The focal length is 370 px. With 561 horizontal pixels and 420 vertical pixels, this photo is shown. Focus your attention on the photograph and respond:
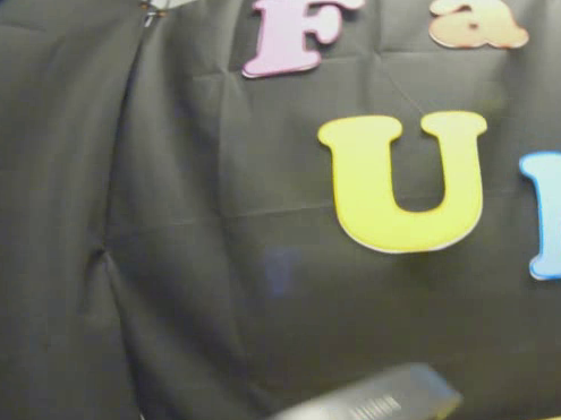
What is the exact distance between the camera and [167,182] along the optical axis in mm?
876

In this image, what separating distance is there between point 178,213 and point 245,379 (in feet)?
1.54

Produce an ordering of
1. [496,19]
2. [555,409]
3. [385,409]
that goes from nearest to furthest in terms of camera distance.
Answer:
[385,409] < [555,409] < [496,19]

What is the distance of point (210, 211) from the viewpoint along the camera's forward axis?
84.3 cm

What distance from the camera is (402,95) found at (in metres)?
0.76

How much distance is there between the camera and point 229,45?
916 mm

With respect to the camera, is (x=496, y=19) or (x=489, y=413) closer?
(x=489, y=413)

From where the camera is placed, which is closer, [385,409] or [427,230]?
[385,409]

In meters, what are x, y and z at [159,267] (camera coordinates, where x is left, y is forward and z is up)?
(0.303, 0.847, -0.139)

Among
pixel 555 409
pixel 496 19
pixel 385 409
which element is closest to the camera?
pixel 385 409

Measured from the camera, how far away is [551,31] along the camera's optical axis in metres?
0.67

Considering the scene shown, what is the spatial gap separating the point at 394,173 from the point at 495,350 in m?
0.49

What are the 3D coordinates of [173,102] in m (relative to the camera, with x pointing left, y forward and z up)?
(0.312, 0.933, 0.336)

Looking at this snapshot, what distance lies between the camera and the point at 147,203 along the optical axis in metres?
0.88

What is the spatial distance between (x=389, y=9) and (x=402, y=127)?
0.41 metres

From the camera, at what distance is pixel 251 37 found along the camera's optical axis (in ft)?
2.96

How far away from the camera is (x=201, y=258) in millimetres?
828

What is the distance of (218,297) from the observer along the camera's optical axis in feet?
2.65

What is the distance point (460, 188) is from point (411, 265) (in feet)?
0.70

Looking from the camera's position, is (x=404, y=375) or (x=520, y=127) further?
(x=520, y=127)

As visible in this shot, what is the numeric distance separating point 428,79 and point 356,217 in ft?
1.32

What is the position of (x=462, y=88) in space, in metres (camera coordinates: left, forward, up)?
(-0.379, 0.717, 0.336)

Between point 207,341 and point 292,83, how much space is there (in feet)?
2.32
